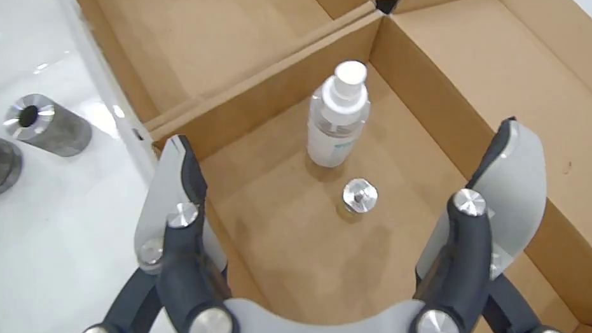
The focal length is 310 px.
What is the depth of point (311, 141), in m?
0.229
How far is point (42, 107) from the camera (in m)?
0.222
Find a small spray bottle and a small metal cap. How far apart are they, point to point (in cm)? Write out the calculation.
Small spray bottle: pixel (337, 120), depth ~ 18.0 cm
Small metal cap: pixel (358, 198), depth ~ 25.2 cm
Difference in the image plane ~ 6.6 cm
Depth difference = 25.2 - 18.0 = 7.2 cm
Straight-line distance = sqrt(difference in the image plane**2 + depth difference**2) = sqrt(6.6**2 + 7.2**2) = 9.8 cm
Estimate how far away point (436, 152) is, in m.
0.288
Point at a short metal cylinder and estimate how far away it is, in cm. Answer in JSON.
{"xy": [46, 123], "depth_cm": 22.0}
